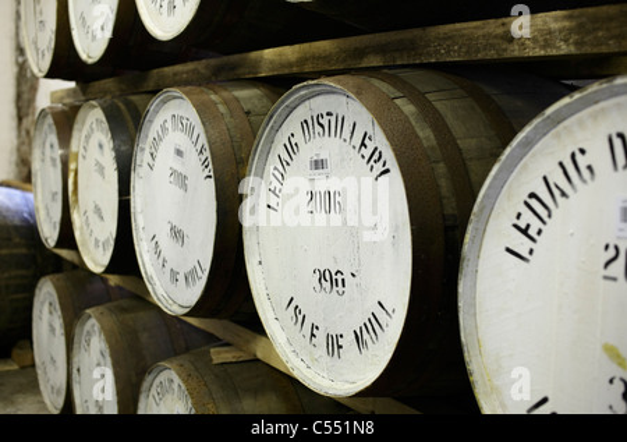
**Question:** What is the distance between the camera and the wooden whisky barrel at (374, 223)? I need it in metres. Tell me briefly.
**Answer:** In camera coordinates, the wooden whisky barrel at (374, 223) has a depth of 1.609 metres.

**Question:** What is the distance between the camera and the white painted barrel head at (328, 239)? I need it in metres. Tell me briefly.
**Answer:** In camera coordinates, the white painted barrel head at (328, 239) has a depth of 1.723 metres.

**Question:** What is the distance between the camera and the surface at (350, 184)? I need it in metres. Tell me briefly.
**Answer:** In camera coordinates, the surface at (350, 184) has a depth of 1.650 metres.

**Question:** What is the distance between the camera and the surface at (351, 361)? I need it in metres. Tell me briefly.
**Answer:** In camera coordinates, the surface at (351, 361) has a depth of 1.660 metres.

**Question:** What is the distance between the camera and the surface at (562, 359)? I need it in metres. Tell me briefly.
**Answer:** In camera coordinates, the surface at (562, 359) has a depth of 1.327 metres.

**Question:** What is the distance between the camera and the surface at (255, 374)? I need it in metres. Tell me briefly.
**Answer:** In camera coordinates, the surface at (255, 374) has a depth of 2.177 metres.

